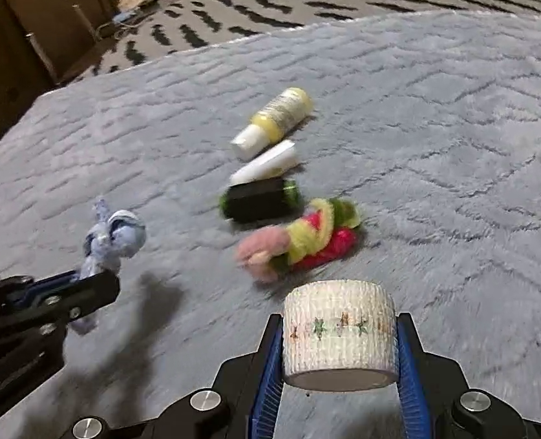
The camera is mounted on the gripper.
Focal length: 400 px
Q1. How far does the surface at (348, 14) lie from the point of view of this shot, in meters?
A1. 0.622 meters

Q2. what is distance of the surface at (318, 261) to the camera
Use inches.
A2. 9.2 inches

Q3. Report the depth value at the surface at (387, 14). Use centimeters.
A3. 57.4 centimeters

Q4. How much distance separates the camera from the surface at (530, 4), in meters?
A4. 0.532 meters

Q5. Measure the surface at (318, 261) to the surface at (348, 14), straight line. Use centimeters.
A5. 55.5 centimeters

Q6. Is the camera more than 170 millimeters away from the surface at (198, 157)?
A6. yep

